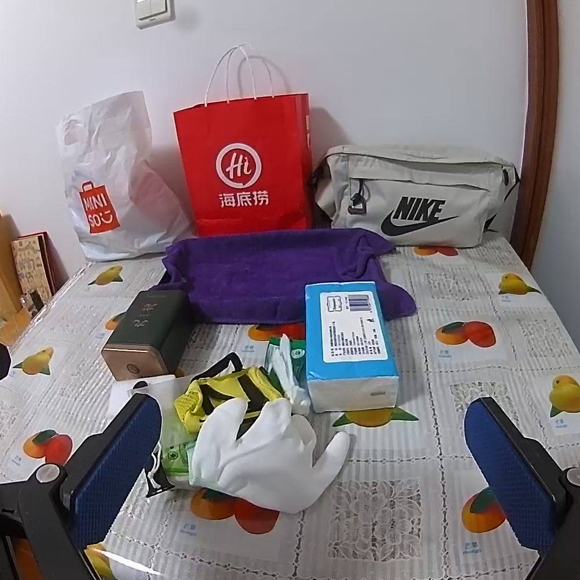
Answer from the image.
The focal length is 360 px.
Before the grasp: does the blue tissue pack fit within a 0.06 meters grip aperture? (Y/N)
N.
What's the z-distance of the purple towel from the camera?
Close to 0.575 meters.
Length of the straight line joining the white cloth glove at (265,467) and the fruit-print table cover at (410,546)?
Best guess: 0.141 meters.
